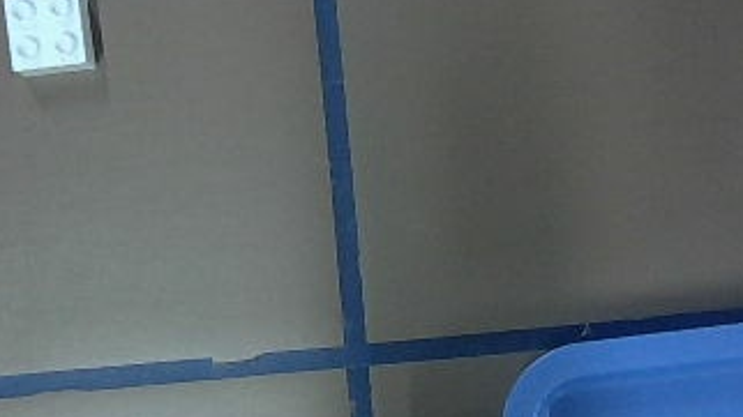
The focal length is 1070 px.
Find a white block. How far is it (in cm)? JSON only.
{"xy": [49, 26], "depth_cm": 45.3}
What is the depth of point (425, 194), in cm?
47.2
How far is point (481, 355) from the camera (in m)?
0.473
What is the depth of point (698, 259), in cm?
47.1
